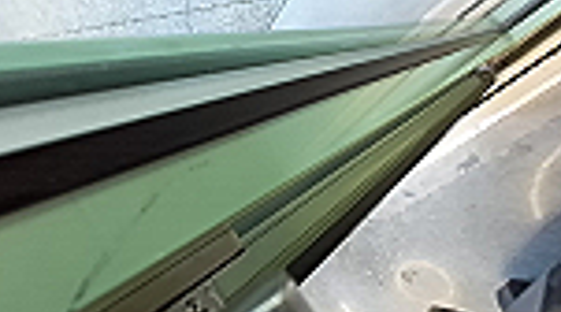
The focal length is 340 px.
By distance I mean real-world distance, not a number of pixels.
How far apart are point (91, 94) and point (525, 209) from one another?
3.473ft

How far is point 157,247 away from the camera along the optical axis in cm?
14.4

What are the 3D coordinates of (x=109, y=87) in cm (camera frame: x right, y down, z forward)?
(-7.7, -3.1, 14.9)

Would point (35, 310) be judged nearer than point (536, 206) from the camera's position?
Yes

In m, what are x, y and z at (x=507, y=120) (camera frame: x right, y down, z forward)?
(0.573, -0.089, 0.860)

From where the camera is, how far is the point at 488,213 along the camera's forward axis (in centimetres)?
95.0

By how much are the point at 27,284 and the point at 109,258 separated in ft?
0.089

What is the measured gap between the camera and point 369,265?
4.133 ft

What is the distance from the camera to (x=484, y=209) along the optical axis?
952 mm

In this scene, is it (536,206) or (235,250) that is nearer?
(235,250)

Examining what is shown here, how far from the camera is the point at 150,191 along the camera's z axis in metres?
0.132

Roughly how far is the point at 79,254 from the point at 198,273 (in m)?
0.063

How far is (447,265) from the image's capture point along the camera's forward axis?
107.2cm

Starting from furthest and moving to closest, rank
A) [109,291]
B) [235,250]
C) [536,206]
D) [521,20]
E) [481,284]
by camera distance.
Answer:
[481,284]
[536,206]
[521,20]
[235,250]
[109,291]

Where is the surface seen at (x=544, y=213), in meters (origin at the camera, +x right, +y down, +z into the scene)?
(0.678, 0.149, 0.870)

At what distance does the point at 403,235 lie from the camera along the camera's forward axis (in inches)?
44.71

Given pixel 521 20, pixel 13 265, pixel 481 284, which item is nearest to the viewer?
pixel 13 265

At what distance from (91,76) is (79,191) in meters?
0.060

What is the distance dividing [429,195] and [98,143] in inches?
41.86

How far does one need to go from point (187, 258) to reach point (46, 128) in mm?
84

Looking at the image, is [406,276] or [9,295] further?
[406,276]

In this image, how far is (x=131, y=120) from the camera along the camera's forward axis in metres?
0.133

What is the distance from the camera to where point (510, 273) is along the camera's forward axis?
96.2cm
